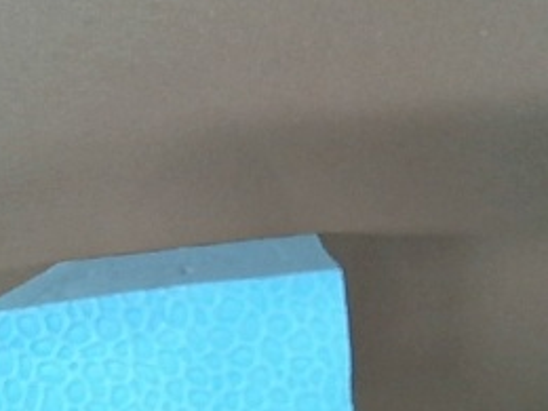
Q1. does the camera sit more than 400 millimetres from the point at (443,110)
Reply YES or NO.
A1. NO.

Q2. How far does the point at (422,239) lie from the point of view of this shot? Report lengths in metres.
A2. 0.189 metres.

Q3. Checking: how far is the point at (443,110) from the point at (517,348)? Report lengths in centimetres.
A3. 6.0 centimetres.

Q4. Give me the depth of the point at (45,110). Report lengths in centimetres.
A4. 18.3 centimetres.

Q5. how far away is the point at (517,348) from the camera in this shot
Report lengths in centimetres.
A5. 19.4 centimetres.

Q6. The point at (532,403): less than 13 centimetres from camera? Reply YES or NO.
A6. NO.

